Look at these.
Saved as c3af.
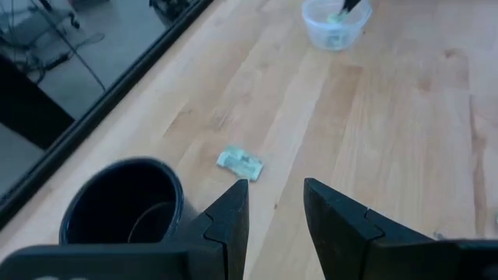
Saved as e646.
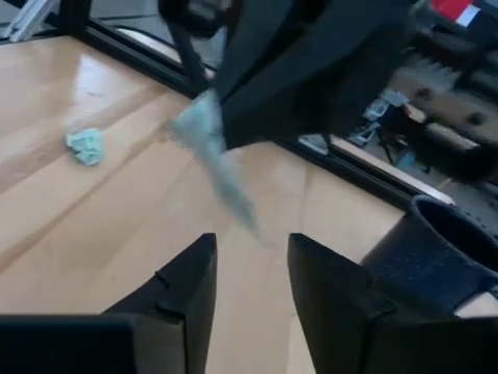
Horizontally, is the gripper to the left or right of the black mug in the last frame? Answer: Left
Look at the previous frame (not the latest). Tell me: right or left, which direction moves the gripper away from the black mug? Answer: Right
